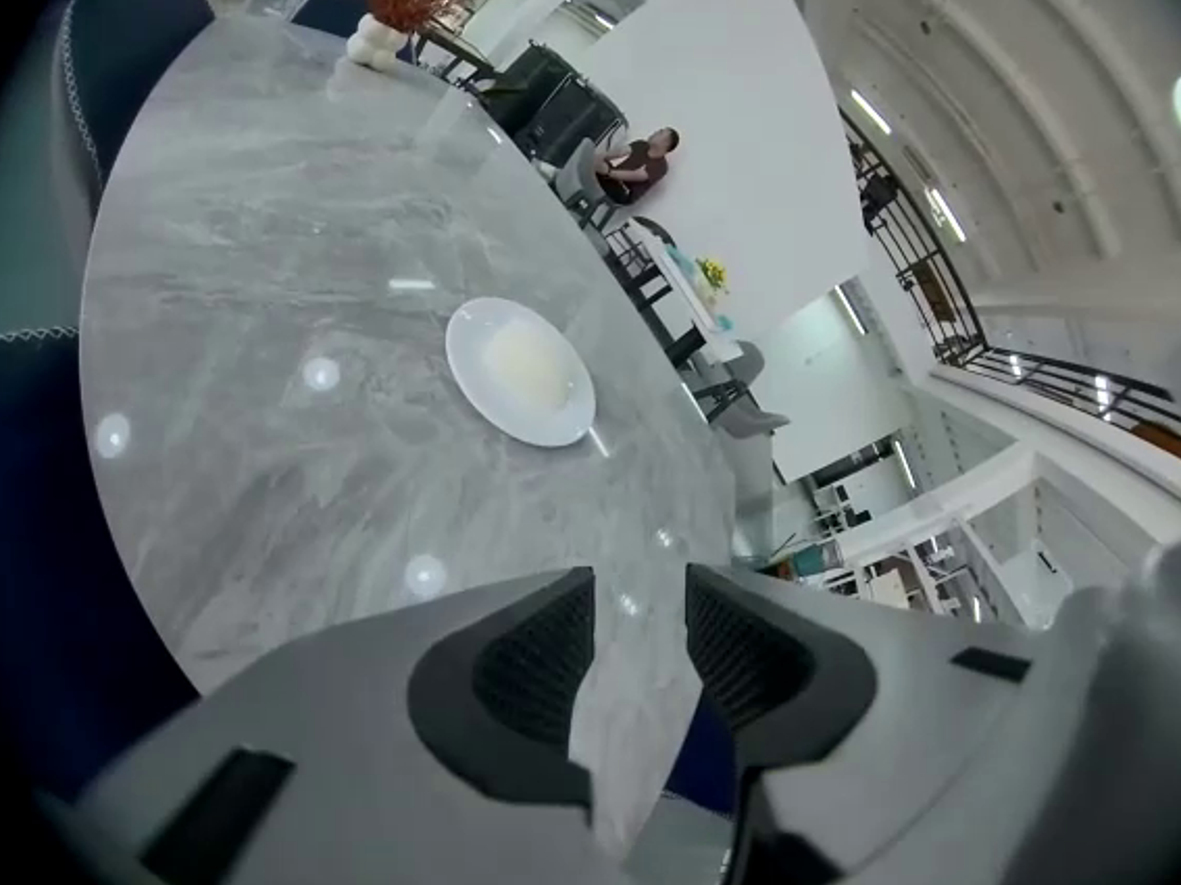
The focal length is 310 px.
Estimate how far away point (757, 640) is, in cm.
6.2
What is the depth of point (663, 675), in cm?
21.5
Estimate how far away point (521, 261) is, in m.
0.361
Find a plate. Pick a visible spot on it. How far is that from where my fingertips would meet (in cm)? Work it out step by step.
Where the fingertips would meet: at (657, 557), depth ≈ 11.0 cm
Plate: at (523, 367), depth ≈ 27.7 cm
Ahead = object depth - fingertip depth = 27.7 - 11.0 = 16.7 cm
Right of the fingertips ≈ -11.0 cm
Down from the fingertips ≈ -9.5 cm
Distance = sqrt(ahead^2 + right^2 + down^2) = sqrt(16.7^2 + (-11.0)^2 + (-9.5)^2) = 22.1 cm
